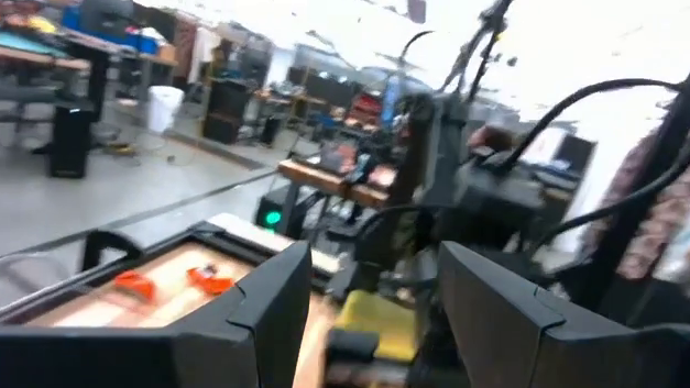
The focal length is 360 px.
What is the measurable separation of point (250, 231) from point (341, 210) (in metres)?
2.190

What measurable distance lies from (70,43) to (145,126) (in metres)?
1.593

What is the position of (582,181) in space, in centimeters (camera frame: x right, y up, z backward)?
(246.3, 12.6, -365.8)

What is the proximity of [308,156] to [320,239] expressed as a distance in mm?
951

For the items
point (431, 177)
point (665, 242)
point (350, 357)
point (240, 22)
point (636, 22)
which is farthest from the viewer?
point (240, 22)

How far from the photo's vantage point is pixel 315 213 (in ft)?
9.107

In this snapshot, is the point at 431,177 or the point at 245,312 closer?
the point at 245,312

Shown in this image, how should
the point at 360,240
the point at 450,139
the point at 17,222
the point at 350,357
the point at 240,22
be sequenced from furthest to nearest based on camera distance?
the point at 240,22
the point at 17,222
the point at 360,240
the point at 450,139
the point at 350,357

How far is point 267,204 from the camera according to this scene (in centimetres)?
228.6

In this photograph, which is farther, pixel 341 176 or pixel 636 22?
pixel 636 22

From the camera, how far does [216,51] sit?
17.422 ft

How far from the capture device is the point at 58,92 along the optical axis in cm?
306.3

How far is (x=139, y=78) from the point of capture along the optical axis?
4.699 metres

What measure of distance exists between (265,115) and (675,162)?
554.3cm

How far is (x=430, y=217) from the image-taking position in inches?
12.90

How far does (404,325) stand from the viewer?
1.947 ft

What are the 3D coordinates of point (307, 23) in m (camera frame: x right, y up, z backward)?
(-0.545, 2.475, -5.180)

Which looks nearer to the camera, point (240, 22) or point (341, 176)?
point (341, 176)

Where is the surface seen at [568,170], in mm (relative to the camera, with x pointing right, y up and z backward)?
(2345, 243, -3710)

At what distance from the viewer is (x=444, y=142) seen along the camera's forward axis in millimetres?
427

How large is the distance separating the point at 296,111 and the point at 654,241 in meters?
4.566

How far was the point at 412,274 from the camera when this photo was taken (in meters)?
0.307

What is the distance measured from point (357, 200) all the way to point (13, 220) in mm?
2098
